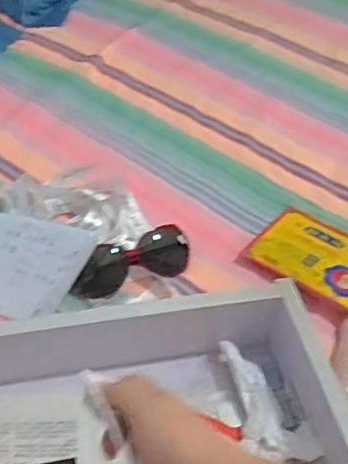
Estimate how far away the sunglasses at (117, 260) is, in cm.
70.0
